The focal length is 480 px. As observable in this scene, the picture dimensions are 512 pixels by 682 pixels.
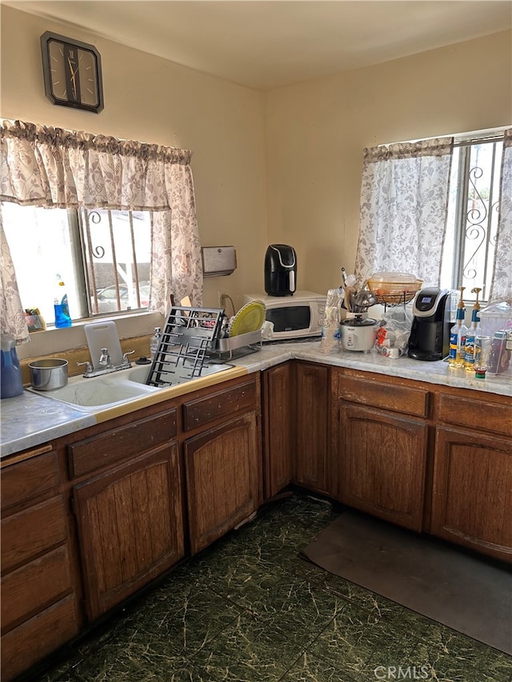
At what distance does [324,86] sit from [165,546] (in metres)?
2.64

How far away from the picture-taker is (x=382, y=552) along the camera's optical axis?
222 cm

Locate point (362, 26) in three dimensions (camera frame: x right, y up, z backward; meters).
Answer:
(0.48, 1.43, -2.17)

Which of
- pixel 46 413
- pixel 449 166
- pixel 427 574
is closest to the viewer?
pixel 46 413

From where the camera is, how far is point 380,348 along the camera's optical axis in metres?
2.39

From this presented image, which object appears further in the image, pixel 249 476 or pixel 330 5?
pixel 249 476

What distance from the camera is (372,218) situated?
2.71 meters

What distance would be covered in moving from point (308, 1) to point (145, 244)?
1.33 metres

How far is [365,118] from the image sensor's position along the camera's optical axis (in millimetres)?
2730

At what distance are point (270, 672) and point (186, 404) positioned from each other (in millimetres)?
997

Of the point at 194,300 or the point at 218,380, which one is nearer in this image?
the point at 218,380

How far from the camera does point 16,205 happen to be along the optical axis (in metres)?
2.02

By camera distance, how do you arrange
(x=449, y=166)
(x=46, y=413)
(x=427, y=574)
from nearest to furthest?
(x=46, y=413)
(x=427, y=574)
(x=449, y=166)

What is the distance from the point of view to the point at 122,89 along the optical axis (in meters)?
2.31

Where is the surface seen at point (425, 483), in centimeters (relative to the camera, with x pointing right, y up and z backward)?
(78, -65, -219)

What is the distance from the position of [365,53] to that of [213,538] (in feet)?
8.35

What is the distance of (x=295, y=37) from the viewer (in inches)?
88.8

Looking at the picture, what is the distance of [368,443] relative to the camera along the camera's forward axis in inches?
92.2

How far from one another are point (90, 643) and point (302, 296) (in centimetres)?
198

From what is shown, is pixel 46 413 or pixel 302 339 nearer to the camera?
pixel 46 413

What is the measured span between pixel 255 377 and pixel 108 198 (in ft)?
3.61

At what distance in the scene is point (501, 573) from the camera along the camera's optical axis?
206 cm

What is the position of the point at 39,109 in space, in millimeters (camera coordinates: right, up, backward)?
(-908, 973, -2008)
